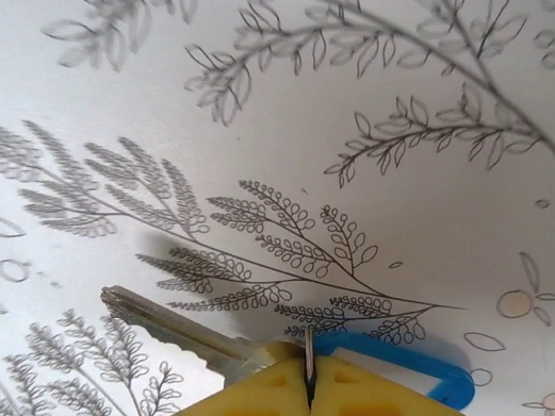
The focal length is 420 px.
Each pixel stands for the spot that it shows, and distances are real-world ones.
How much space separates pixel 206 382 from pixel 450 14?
0.329 feet

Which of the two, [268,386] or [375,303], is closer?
[268,386]

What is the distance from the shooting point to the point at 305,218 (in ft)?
0.30

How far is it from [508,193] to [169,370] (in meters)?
0.09

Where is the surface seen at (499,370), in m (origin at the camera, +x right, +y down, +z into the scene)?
(0.057, 0.042, 0.102)

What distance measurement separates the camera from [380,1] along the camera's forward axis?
7.5 centimetres

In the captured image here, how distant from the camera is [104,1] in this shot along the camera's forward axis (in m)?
0.08

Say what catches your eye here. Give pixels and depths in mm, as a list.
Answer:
- floral-patterned table (418, 156): 84 mm

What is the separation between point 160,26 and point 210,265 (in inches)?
1.96

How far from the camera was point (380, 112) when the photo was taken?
82mm

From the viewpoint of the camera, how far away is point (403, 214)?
0.09 m

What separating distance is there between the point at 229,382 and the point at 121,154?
0.06 m

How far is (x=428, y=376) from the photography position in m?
0.10

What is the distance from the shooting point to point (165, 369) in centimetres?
10.6

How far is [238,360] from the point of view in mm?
101

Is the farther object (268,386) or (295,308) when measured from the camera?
(295,308)

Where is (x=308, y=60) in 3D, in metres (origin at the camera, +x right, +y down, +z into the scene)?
(0.006, -0.028, 0.079)

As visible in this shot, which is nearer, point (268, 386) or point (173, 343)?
point (268, 386)
